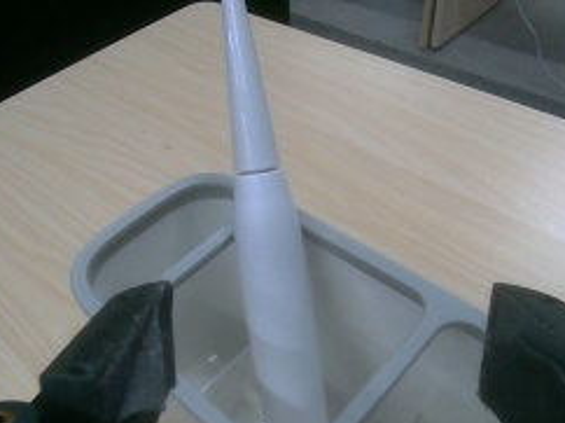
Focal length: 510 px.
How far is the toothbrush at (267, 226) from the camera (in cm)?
17.0
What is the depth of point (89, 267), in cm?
17.3
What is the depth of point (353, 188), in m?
0.352
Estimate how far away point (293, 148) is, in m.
0.382
